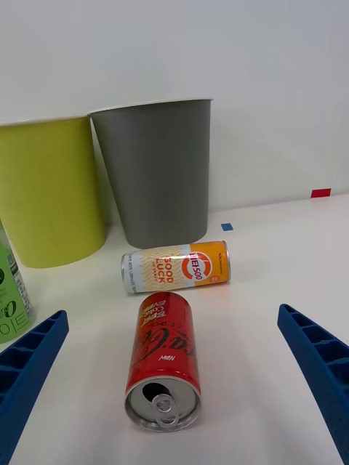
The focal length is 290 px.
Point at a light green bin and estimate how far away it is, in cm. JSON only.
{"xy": [50, 192], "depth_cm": 43.1}
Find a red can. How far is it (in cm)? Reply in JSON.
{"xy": [162, 359], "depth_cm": 19.4}
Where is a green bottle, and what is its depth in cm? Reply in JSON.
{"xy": [11, 293], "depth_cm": 30.6}
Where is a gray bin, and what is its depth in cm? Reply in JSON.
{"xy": [155, 181], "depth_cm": 43.8}
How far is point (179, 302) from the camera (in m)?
0.262
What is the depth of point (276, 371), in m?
0.235
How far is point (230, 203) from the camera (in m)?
0.638
